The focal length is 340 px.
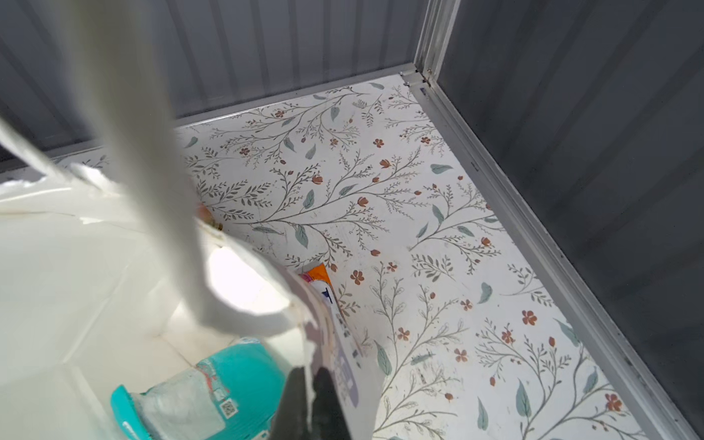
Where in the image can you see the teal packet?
[196,406]

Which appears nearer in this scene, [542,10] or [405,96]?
[542,10]

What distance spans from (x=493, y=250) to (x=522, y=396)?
15.4cm

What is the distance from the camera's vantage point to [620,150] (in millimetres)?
397

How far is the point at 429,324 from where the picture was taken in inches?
16.21

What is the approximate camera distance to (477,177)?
53.0 centimetres

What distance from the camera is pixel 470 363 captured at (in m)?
0.40

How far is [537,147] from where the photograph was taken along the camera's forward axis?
503 millimetres

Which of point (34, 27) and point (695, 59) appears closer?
point (695, 59)

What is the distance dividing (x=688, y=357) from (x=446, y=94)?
1.549 feet

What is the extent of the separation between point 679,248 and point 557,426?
0.20 meters

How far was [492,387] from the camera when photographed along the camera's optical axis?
38.6 cm

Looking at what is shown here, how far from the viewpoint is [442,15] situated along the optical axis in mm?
579

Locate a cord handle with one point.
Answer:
(138, 161)

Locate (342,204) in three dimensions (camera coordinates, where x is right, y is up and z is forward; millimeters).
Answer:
(-16, 21, 480)

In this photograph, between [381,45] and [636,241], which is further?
[381,45]

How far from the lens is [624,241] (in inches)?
16.87

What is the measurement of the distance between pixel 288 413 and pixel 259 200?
0.42 m

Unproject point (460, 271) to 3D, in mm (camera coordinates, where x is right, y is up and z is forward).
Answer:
(130, -58, 445)
